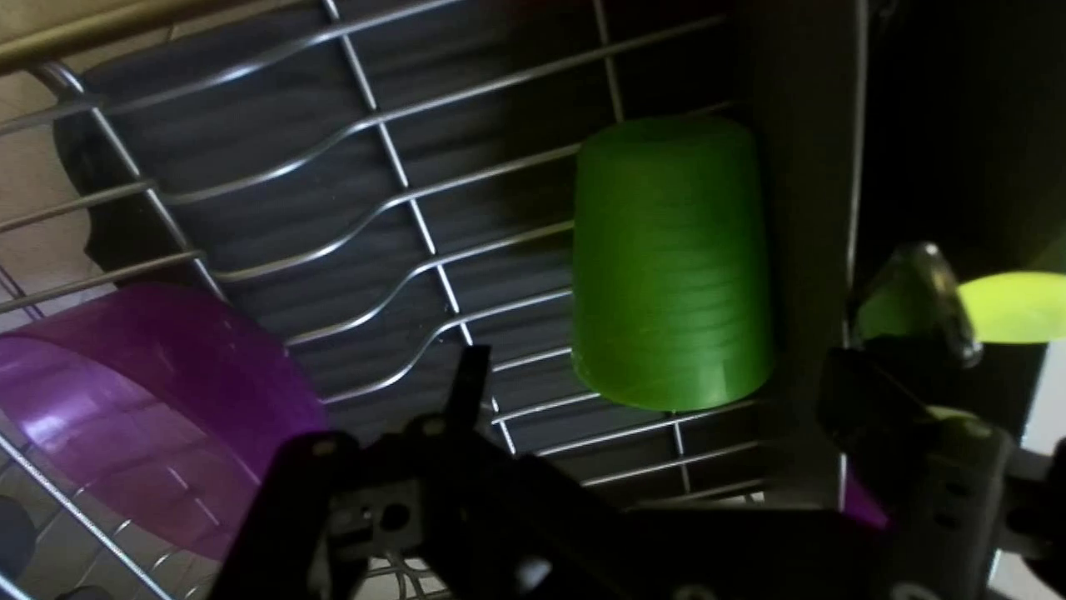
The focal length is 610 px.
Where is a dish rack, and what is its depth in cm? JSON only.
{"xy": [734, 451], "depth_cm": 33.6}
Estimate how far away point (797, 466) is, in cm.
24.5
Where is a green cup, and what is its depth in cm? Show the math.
Position in the image: (671, 277)
Opposite edges: (573, 269), (766, 260)
Apparent size = √((766 − 573)² + (269 − 260)²) = 193 px
Actual size ≈ 6.3 cm
Depth = focal length × actual size / apparent size = 610 × 6.3 / 193 = 19.9 cm
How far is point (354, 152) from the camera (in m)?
0.231
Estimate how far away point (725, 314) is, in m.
0.193
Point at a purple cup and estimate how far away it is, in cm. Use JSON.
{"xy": [156, 394], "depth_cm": 18.1}
